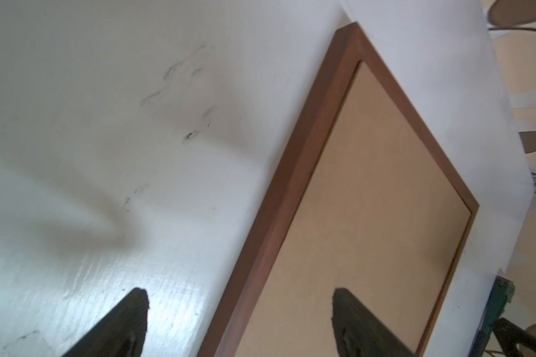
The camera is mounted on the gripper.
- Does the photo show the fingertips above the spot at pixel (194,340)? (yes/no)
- yes
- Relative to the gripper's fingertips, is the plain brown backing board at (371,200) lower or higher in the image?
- higher
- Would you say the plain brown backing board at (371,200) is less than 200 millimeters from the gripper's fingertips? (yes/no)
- yes
